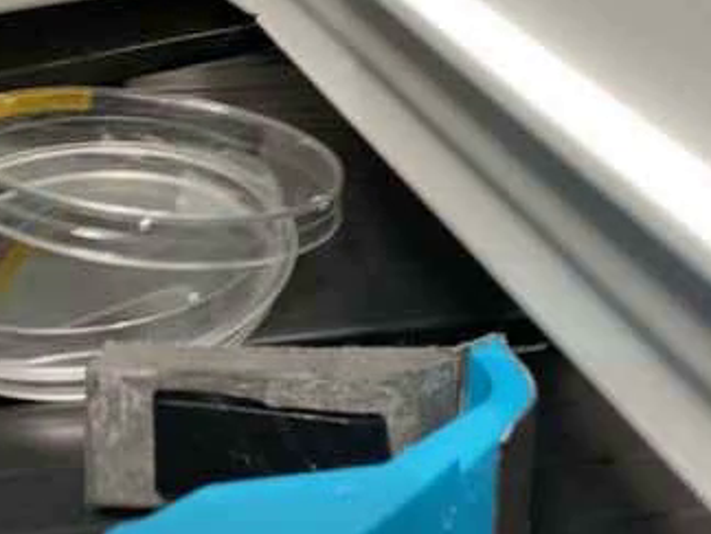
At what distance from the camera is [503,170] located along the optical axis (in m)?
0.177

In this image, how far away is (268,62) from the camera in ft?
1.123

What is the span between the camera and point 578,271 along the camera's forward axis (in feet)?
0.540

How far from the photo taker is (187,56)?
0.308 m

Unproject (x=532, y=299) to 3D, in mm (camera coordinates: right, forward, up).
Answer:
(33, 182, -6)

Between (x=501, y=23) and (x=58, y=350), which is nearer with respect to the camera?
(x=501, y=23)

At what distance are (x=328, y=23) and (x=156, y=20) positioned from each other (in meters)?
0.088

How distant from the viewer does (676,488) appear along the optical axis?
0.201 metres

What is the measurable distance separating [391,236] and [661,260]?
0.138 metres

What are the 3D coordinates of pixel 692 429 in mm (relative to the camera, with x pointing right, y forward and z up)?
(50, 146, -24)

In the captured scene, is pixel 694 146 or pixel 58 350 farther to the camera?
pixel 58 350

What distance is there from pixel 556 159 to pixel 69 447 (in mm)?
113

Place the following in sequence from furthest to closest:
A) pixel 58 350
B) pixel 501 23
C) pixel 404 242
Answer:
pixel 404 242
pixel 58 350
pixel 501 23

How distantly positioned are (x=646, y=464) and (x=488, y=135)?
0.080 metres

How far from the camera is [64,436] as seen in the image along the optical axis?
20.3cm

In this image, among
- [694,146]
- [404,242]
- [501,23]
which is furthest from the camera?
[404,242]

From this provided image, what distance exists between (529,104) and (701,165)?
31mm

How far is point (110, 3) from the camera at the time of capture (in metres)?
0.306

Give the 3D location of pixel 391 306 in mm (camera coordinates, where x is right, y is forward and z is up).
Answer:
(9, 248, -10)

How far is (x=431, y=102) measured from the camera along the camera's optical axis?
0.650ft

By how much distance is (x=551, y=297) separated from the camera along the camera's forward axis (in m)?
0.175

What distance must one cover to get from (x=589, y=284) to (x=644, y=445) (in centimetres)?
6.3
